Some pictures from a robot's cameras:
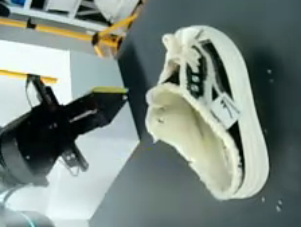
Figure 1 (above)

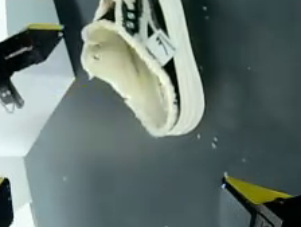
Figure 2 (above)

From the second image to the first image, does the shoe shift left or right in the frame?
right
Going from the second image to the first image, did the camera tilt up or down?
up
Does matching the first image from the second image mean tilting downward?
no
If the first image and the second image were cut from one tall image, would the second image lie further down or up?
down
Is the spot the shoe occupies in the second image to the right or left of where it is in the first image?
left
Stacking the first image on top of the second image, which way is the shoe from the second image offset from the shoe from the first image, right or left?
left
